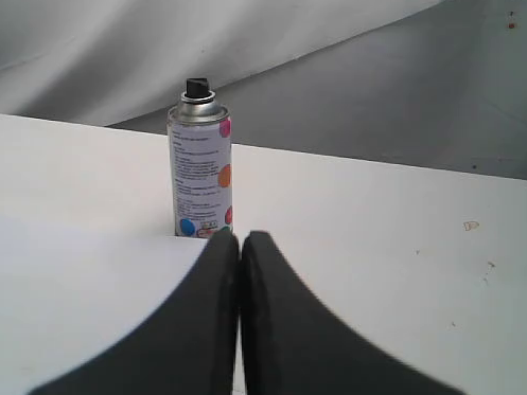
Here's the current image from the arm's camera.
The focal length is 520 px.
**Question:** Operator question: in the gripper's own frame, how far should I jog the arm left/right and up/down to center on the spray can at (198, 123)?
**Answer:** left: 27 millimeters, down: 65 millimeters

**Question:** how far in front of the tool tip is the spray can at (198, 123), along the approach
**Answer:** 343 millimeters

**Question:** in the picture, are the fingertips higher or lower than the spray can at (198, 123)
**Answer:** lower

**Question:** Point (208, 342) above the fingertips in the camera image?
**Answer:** no

